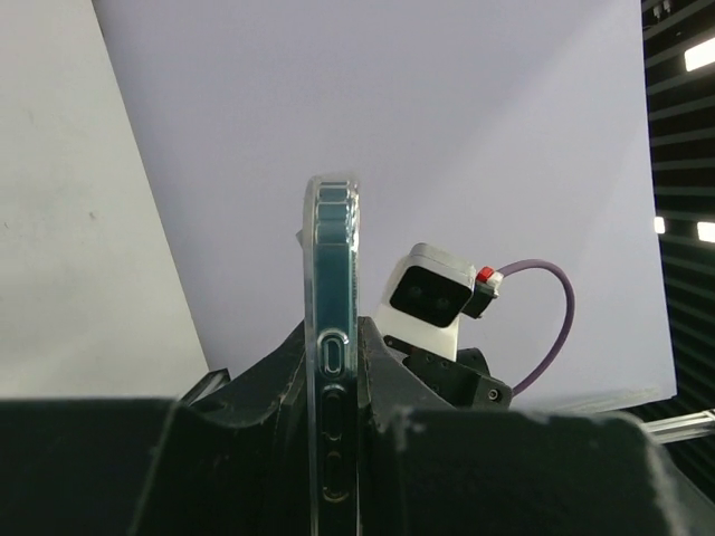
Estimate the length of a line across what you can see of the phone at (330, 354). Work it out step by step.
True size ≈ 1.0 cm
Opposite edges: (305, 354), (356, 354)
Size in pixels = 356 − 305 = 51 px
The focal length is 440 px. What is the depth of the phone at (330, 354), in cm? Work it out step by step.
Distance = focal length × true size ÷ size in pixels = 440 × 1.0 ÷ 51 = 8.6 cm
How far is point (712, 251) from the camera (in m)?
2.499
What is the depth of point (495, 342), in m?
0.899
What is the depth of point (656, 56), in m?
2.536
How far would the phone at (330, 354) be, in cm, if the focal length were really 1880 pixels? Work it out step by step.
Distance = focal length × true size ÷ size in pixels = 1880 × 1.0 ÷ 51 = 36.9 cm
